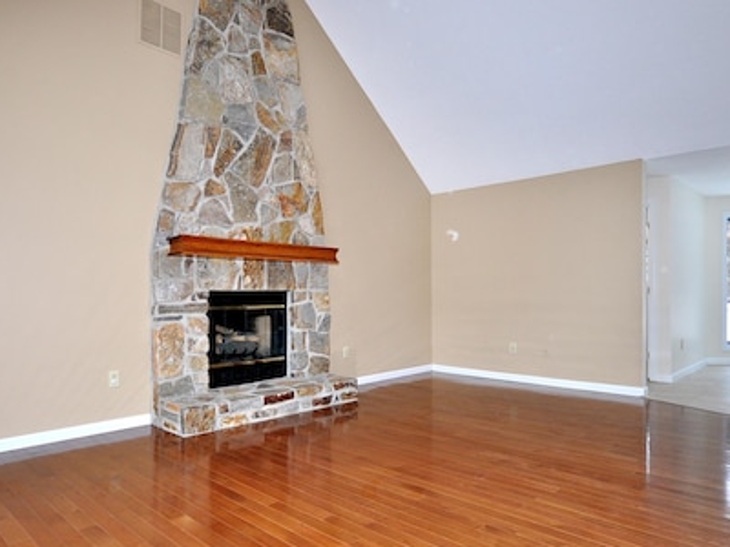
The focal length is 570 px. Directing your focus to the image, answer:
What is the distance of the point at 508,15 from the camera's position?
466cm

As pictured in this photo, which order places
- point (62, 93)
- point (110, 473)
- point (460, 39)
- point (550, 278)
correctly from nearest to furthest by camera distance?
point (110, 473) → point (62, 93) → point (460, 39) → point (550, 278)

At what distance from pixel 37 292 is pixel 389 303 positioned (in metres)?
3.78

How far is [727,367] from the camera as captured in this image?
760cm

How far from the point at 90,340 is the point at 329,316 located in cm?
237

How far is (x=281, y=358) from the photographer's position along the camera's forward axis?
17.7 feet

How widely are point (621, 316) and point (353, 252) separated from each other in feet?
9.17

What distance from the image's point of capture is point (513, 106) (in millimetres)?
5499

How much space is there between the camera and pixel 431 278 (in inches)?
285

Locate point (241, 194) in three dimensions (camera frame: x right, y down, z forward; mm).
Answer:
(-1090, -693, 4981)

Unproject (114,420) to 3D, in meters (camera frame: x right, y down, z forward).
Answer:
(-1.91, 1.12, 4.18)

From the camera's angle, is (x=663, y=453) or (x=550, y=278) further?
(x=550, y=278)

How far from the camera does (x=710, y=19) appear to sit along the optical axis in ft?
13.2

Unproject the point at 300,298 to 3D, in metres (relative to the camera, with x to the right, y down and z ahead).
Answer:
(-0.64, 0.25, 5.50)

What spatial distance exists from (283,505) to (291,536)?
0.36 m

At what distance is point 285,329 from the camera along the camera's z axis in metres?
5.42

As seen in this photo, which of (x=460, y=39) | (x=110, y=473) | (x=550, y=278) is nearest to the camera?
(x=110, y=473)

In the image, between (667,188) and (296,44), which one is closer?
(296,44)

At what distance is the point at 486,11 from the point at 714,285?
17.9 feet

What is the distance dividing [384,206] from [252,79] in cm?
217

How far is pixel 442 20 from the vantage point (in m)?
5.01

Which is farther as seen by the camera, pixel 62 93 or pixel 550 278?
pixel 550 278

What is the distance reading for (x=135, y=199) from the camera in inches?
172
